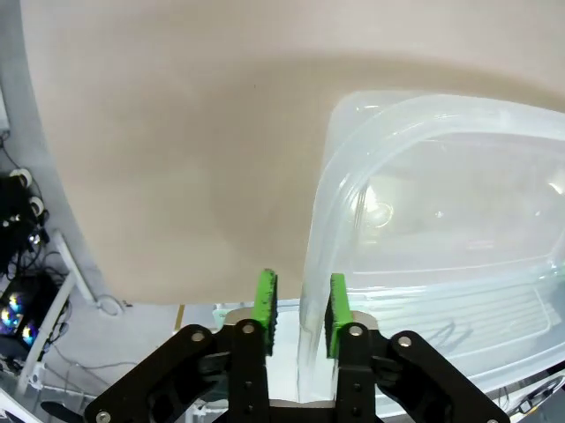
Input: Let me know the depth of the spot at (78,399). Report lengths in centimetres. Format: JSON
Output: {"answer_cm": 220.1}
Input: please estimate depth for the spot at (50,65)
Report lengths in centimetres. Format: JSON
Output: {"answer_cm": 14.1}
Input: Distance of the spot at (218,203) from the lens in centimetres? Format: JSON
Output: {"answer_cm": 20.1}
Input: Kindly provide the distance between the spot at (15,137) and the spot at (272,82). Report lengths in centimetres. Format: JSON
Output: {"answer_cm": 143.8}
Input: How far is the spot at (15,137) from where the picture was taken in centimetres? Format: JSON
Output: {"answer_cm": 99.6}
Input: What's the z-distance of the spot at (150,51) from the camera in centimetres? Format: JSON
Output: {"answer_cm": 14.5}
